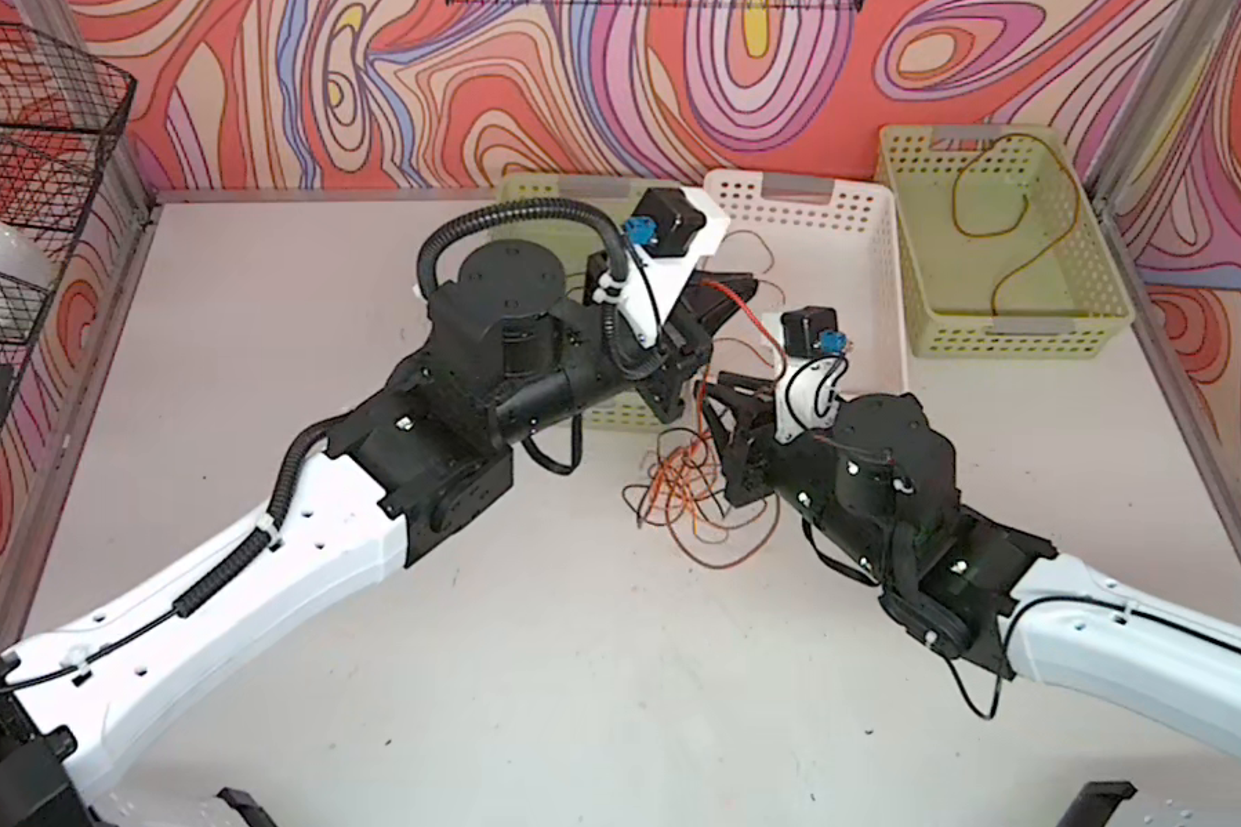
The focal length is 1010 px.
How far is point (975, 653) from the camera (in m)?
0.61
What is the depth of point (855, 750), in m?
0.83
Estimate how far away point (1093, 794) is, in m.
0.69
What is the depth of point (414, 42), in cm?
112.1
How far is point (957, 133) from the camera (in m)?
1.23
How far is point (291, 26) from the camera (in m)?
1.10
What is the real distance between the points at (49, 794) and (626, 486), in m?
0.56
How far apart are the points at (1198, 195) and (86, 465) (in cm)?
120.6
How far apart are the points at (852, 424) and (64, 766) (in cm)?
44.4
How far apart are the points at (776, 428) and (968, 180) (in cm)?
68.6
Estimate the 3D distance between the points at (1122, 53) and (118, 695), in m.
1.18
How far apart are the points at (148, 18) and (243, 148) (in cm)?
19.2
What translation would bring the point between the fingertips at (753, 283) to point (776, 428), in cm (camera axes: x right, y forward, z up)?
2.2, 3.4, -10.0
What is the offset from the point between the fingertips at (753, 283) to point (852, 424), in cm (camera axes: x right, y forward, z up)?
5.2, -5.0, -8.7
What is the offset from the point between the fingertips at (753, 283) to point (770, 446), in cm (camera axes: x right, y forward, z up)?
1.9, 4.0, -11.4
